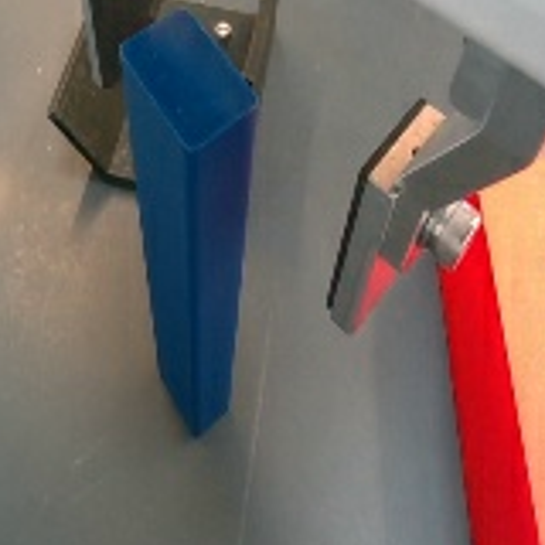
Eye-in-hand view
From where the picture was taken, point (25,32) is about 33.5 centimetres away.
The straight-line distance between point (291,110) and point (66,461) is 20.1 centimetres.
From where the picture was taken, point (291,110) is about 33.2 centimetres away.
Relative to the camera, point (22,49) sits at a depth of 32.8 centimetres.
